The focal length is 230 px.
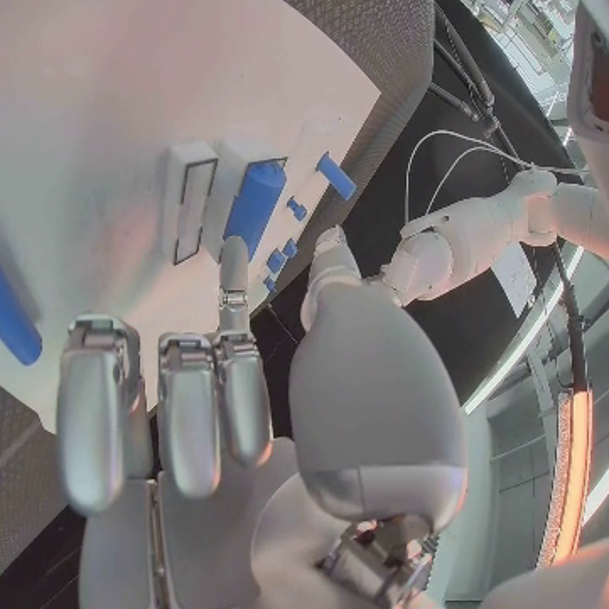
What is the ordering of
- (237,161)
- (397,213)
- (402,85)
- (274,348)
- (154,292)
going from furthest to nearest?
(274,348) > (397,213) > (402,85) > (154,292) > (237,161)

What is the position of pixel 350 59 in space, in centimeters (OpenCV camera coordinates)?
(4.3, -16.1, 14.7)

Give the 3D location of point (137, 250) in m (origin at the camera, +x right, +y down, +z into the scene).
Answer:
(-0.088, -0.024, 0.099)

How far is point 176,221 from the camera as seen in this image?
9.9 cm

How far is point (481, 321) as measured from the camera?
939 mm

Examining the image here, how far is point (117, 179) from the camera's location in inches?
2.59

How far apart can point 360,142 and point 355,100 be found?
5.15 inches

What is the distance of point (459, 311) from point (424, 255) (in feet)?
2.75

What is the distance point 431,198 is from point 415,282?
0.44 meters

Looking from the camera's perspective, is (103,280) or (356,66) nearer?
(103,280)

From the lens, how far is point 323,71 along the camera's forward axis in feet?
0.43

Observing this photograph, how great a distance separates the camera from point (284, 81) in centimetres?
11.0

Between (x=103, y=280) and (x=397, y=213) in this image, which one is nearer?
(x=103, y=280)

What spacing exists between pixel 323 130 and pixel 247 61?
0.12 m

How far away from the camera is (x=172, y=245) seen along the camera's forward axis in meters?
0.11

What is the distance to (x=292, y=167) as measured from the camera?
0.19m

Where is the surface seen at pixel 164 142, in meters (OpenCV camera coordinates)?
(-0.058, -0.056, 0.075)

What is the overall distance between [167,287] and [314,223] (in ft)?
1.07

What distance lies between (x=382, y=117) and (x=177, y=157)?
1.211ft

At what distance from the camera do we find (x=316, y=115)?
0.537 ft

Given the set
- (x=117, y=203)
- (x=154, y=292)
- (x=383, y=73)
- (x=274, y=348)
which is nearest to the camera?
(x=117, y=203)

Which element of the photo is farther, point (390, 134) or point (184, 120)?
point (390, 134)

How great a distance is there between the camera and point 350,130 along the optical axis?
24.8 cm
